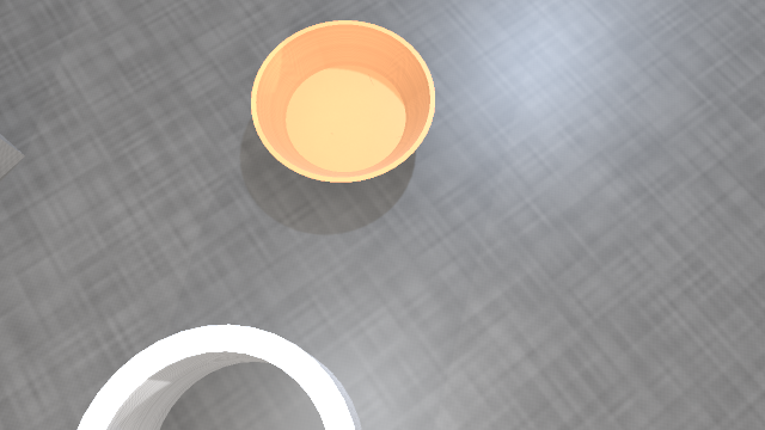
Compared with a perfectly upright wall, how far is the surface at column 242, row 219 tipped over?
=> 90°
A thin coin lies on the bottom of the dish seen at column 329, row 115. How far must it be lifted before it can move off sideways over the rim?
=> 1.8 centimetres
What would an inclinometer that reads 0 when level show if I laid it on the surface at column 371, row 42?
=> 61°
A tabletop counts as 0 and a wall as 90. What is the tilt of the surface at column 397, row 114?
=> 0°
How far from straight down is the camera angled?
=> 19°
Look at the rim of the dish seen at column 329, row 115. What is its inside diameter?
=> 7.7 centimetres
